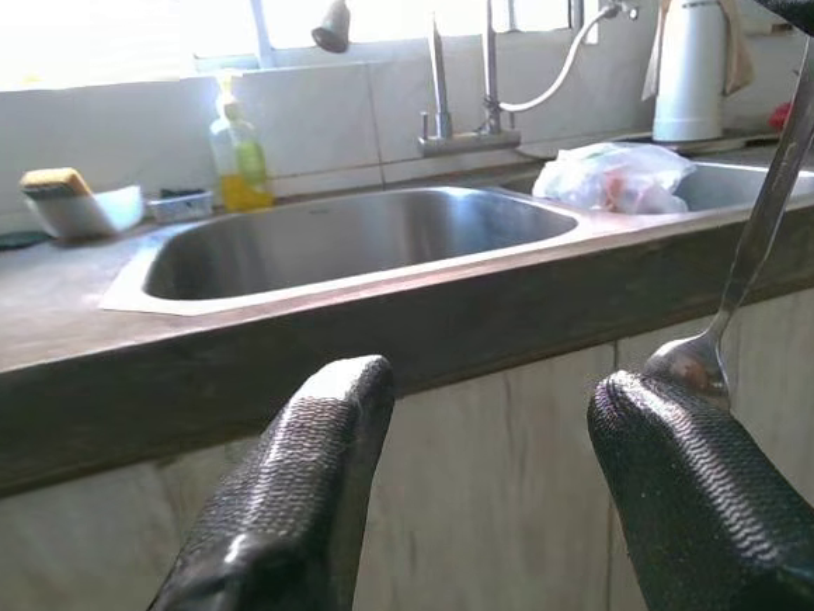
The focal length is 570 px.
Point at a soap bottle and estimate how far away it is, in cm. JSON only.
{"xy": [239, 153], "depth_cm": 79.9}
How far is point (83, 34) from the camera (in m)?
0.861
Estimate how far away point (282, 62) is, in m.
0.898
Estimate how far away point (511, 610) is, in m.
0.602
